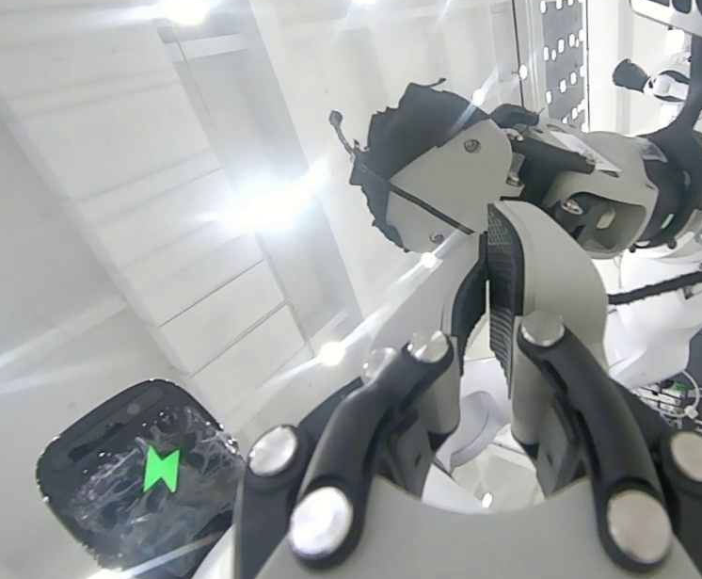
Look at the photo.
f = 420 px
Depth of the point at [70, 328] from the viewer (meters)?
5.096
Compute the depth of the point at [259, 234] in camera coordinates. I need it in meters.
5.733
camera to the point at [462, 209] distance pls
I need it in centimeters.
14.5
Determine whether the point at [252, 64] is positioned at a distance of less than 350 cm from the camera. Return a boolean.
false
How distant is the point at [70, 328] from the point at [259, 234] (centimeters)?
184.5
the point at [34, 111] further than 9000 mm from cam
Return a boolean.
false
